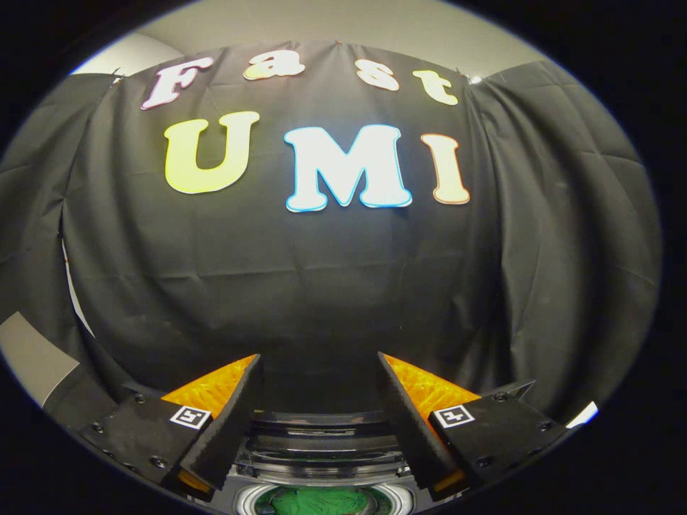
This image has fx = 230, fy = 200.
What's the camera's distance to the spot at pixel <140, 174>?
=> Around 46.7 cm
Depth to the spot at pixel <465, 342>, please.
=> Around 75.0 cm
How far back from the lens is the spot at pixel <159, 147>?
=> Around 47.4 cm
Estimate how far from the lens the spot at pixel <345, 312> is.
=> Around 66.6 cm
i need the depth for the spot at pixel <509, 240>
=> Around 57.7 cm
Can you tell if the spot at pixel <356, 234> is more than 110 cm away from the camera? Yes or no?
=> No
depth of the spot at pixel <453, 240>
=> Around 68.7 cm
